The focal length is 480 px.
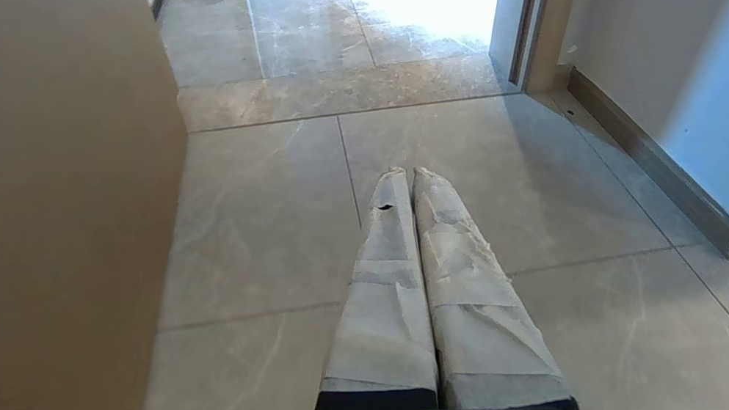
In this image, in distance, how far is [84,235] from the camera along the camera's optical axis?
657mm

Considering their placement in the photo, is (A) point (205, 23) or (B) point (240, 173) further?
(A) point (205, 23)

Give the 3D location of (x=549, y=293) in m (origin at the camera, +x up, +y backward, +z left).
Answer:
(-0.166, -0.893, -0.348)

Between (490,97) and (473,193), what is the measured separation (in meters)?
0.422

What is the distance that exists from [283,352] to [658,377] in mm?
626

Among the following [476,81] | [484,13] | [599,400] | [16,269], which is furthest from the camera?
[484,13]

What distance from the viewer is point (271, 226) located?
104.5cm

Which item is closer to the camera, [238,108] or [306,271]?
[306,271]

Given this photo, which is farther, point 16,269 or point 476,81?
point 476,81

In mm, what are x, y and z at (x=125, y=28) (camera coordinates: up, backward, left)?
(355, -959, 481)

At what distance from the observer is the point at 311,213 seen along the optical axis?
1.067 meters

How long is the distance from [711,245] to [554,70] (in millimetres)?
634

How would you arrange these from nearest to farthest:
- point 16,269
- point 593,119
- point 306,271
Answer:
point 16,269, point 306,271, point 593,119

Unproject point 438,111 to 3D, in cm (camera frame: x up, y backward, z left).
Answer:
(26.1, -133.8, -20.7)

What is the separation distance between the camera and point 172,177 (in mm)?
1101

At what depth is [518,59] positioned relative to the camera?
4.501 ft

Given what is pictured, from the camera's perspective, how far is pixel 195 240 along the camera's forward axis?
3.347 feet

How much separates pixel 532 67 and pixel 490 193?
1.535 ft

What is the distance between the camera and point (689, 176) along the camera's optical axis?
1.012 m

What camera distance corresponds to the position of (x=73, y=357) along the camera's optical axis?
1.918ft

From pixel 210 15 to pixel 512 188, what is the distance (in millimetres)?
1426

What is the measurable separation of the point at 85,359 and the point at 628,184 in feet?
3.674

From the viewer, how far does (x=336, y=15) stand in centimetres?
184.4
